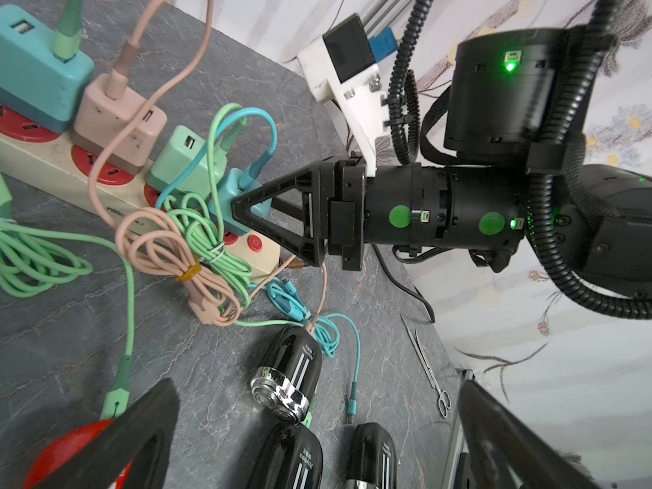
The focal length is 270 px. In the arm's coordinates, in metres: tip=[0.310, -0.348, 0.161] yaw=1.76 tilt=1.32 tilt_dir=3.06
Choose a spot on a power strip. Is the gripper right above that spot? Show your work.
Power strip: pixel (56, 153)
Spot straight below the gripper: (152, 444)
Gap right in the picture ≈ -0.123 m
Gap up in the picture ≈ 0.123 m
Picture right, in the arm's axes = (cos(yaw), sin(yaw)) = (cos(1.76), sin(1.76)) = (-0.188, 0.982)
Picture up, in the arm's axes = (-sin(yaw), cos(yaw)) = (-0.982, -0.188)
Move = gap right × picture right + gap up × picture up = -0.123 × (-0.188, 0.982) + 0.123 × (-0.982, -0.188) = (-0.098, -0.144) m
New position = tip + move = (0.310, -0.348) + (-0.098, -0.144) = (0.212, -0.492) m
Length of the move = √((-0.098)² + (-0.144)²) = 0.174 m
Lined up (within 0.02 m)? 0.174 ≥ 0.02, so no
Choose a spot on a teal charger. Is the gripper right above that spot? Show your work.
Teal charger: pixel (225, 197)
Spot straight below the gripper: (152, 444)
Gap right in the picture ≈ -0.032 m, after correcting for the viewing angle (in raw pixels, the point is right of the landing spot)
Gap up in the picture ≈ 0.125 m
Picture right, in the arm's axes = (cos(yaw), sin(yaw)) = (cos(1.76), sin(1.76)) = (-0.188, 0.982)
Picture up, in the arm's axes = (-sin(yaw), cos(yaw)) = (-0.982, -0.188)
Move = gap right × picture right + gap up × picture up = -0.032 × (-0.188, 0.982) + 0.125 × (-0.982, -0.188) = (-0.117, -0.055) m
New position = tip + move = (0.310, -0.348) + (-0.117, -0.055) = (0.193, -0.403) m
Length of the move = √((-0.117)² + (-0.055)²) = 0.129 m
Lined up (within 0.02 m)? 0.129 ≥ 0.02, so no
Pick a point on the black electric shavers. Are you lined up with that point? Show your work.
Black electric shavers: pixel (290, 371)
Spot straight below the gripper: (152, 444)
Gap right in the picture ≈ 0.083 m
Gap up in the picture ≈ 0.053 m
Picture right, in the arm's axes = (cos(yaw), sin(yaw)) = (cos(1.76), sin(1.76)) = (-0.188, 0.982)
Picture up, in the arm's axes = (-sin(yaw), cos(yaw)) = (-0.982, -0.188)
Move = gap right × picture right + gap up × picture up = 0.083 × (-0.188, 0.982) + 0.053 × (-0.982, -0.188) = (-0.068, 0.072) m
New position = tip + move = (0.310, -0.348) + (-0.068, 0.072) = (0.242, -0.276) m
Length of the move = √((-0.068)² + 0.072²) = 0.099 m
Lined up (within 0.02 m)? 0.099 ≥ 0.02, so no
